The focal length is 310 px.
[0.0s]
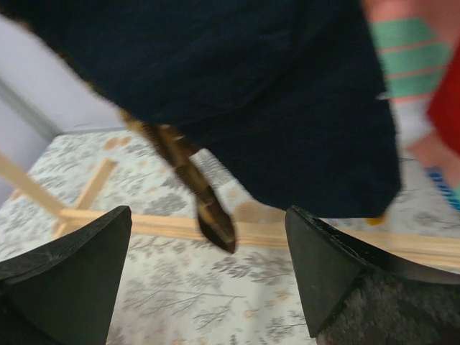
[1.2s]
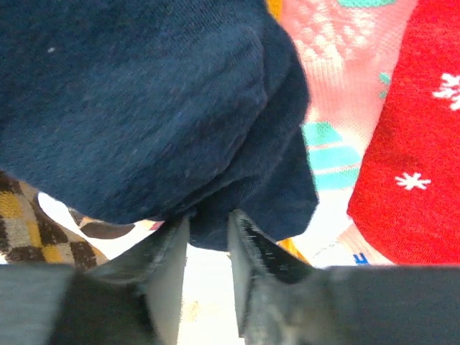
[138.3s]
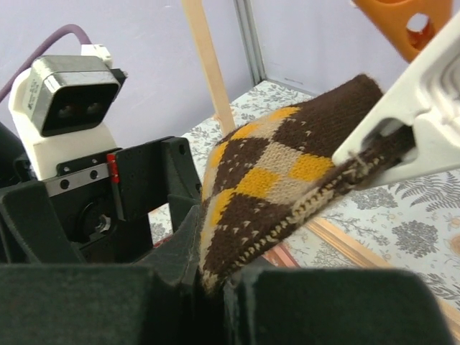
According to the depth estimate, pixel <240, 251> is 0.07 m from the camera.
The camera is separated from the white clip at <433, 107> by 0.06 m.
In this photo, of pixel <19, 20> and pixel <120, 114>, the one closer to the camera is pixel <19, 20>.
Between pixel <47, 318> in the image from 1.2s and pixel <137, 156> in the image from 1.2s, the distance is 0.07 m.
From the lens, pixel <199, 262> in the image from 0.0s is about 0.39 m away.
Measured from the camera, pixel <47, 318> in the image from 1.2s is 0.03 m away.
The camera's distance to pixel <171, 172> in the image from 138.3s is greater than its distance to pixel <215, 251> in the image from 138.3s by 0.15 m.
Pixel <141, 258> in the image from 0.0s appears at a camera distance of 0.43 m.
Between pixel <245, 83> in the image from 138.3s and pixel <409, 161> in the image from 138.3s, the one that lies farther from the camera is pixel <245, 83> in the image from 138.3s.
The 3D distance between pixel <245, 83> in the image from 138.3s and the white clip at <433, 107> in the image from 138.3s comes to 0.89 m.
